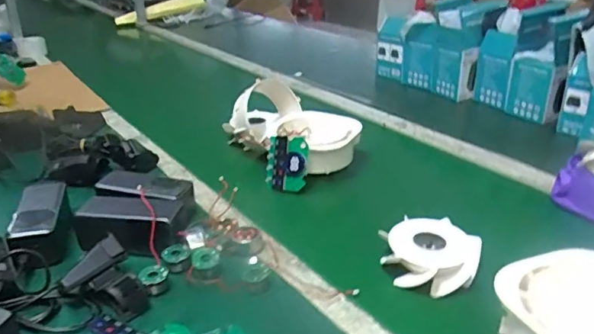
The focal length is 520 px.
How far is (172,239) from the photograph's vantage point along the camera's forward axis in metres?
0.611

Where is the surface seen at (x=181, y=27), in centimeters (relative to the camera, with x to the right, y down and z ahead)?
(-46.2, -55.9, 205.9)

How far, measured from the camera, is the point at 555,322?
418 mm

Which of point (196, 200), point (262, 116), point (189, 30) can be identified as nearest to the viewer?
point (196, 200)

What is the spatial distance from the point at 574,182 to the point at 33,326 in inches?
27.70

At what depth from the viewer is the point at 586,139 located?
2.513ft

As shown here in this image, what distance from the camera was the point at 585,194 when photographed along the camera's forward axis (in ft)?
2.352

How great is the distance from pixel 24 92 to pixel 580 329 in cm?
126.1

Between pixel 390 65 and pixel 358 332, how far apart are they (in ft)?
2.843

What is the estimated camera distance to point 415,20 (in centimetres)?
118.1

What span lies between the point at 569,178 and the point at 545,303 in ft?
1.187

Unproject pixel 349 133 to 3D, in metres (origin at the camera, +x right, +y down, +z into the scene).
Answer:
(0.085, -0.054, 0.837)

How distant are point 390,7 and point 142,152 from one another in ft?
2.473

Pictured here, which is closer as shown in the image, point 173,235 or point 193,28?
point 173,235

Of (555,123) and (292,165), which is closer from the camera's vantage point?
(292,165)

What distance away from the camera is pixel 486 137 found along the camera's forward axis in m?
1.128

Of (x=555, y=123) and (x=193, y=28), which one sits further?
(x=193, y=28)

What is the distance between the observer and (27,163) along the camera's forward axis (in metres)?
0.841

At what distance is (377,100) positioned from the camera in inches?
51.94

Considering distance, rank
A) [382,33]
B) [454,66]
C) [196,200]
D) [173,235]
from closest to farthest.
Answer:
[173,235], [196,200], [454,66], [382,33]

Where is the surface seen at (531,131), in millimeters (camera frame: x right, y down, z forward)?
(470, -71, 1045)

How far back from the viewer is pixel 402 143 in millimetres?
1351
